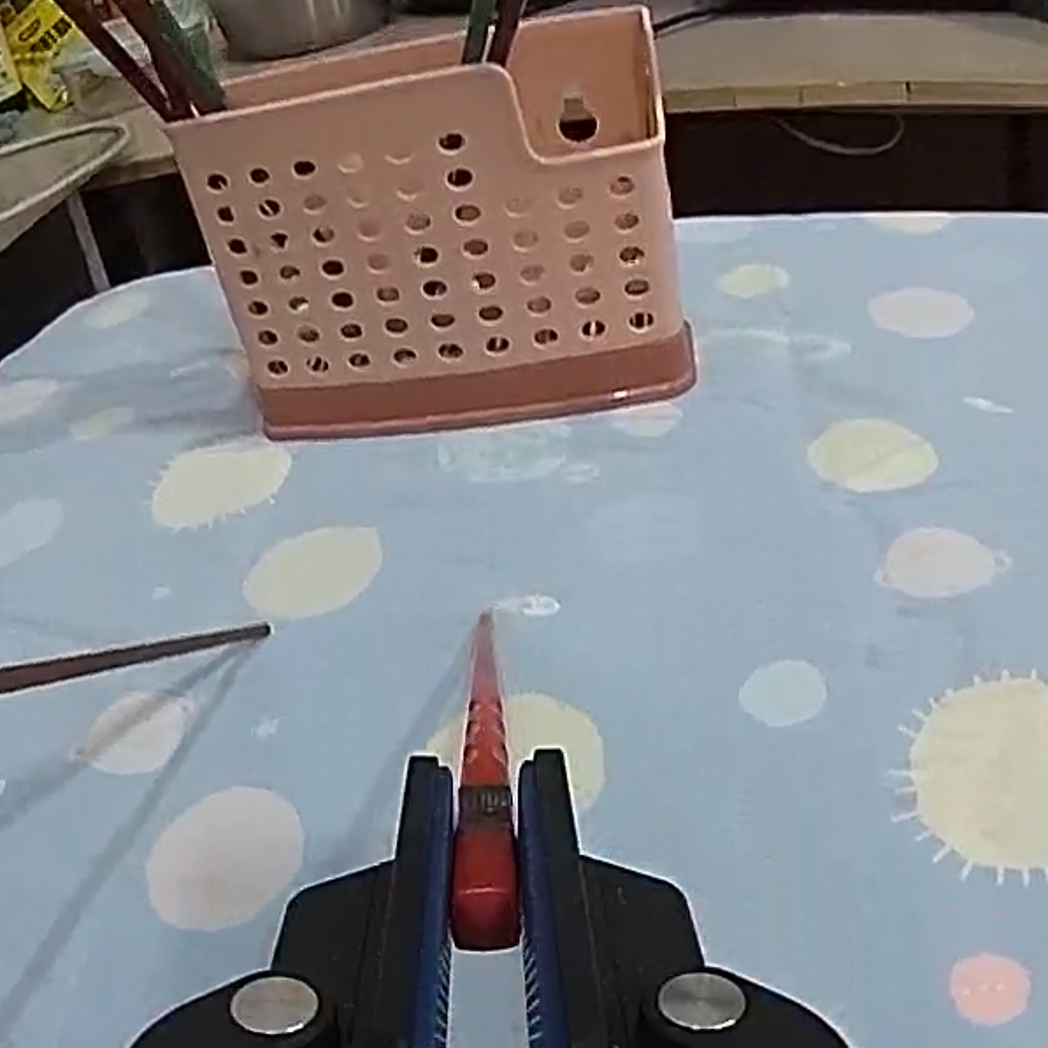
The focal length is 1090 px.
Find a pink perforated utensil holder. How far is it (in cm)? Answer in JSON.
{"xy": [439, 244], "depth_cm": 39.8}
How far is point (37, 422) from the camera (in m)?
0.520
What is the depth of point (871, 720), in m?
0.281
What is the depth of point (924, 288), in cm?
46.4
